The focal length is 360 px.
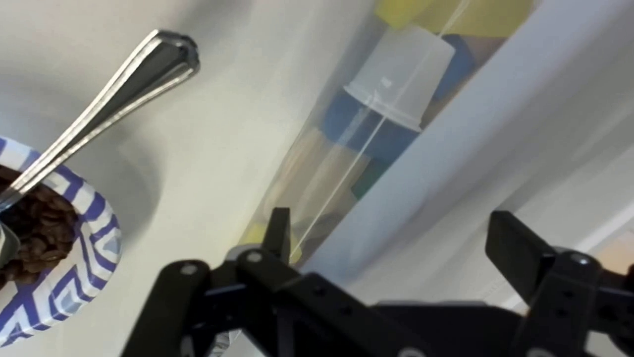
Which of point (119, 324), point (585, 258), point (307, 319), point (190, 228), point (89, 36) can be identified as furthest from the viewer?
point (119, 324)

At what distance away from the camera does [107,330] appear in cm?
29.3

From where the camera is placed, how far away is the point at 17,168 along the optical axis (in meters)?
0.14

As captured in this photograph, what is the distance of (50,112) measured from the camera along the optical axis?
169mm

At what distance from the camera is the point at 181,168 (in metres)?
0.22

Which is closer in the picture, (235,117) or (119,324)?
(235,117)

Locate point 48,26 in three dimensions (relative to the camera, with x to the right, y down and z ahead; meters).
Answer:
(-0.111, -0.063, 0.148)

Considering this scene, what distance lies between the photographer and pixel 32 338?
0.869ft

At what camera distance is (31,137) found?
172mm

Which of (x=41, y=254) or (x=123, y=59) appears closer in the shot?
(x=123, y=59)

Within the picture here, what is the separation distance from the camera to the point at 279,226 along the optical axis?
136 mm

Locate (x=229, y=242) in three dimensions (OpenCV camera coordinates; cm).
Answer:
(-6.9, 4.7, 27.5)

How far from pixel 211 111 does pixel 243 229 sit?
0.330ft

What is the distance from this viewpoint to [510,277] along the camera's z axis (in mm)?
140

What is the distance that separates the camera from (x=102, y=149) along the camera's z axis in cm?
19.0

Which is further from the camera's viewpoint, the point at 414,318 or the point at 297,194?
the point at 297,194

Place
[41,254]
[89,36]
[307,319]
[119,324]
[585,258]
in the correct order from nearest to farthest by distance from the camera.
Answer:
[307,319] < [585,258] < [89,36] < [41,254] < [119,324]

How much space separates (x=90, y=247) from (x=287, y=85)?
0.14 meters

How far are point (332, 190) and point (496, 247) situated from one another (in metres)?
0.14

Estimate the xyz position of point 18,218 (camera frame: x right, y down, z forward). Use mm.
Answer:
(-151, 19, 182)

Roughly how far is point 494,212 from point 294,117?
0.414ft

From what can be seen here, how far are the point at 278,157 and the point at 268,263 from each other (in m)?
0.14

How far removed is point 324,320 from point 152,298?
0.153 feet
